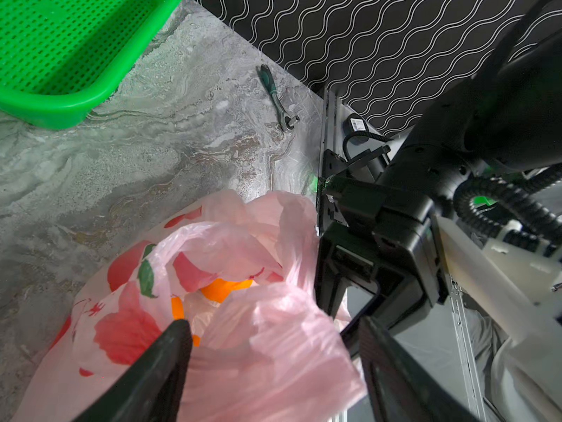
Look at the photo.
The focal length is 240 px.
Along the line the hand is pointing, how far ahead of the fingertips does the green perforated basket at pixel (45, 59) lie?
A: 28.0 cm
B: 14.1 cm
A: 28.0 cm
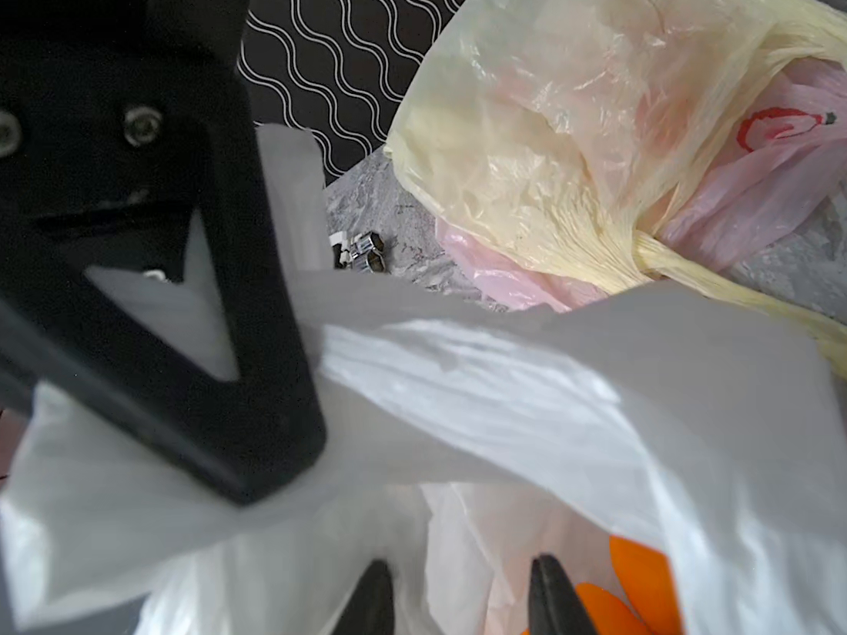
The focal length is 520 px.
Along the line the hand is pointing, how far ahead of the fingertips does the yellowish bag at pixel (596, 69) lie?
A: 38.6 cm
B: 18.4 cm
A: 38.6 cm
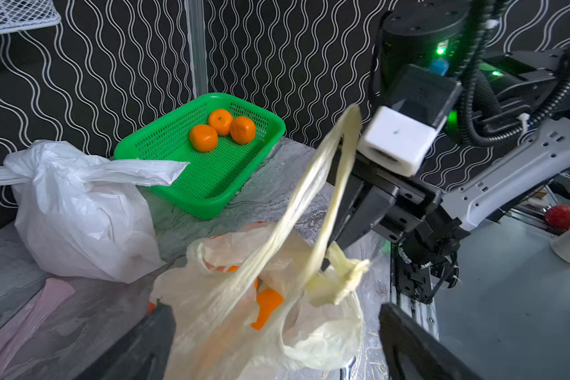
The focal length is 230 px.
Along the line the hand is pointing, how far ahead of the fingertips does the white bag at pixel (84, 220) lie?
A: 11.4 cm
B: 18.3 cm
B: 18.3 cm
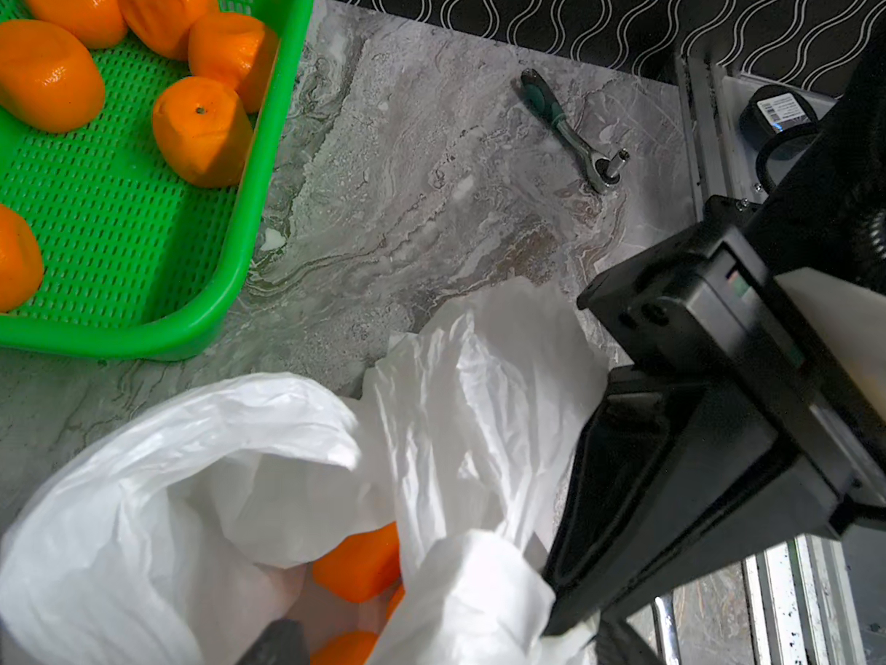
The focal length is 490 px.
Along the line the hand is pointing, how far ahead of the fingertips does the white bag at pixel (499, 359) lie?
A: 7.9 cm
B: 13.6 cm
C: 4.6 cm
A: 7.9 cm
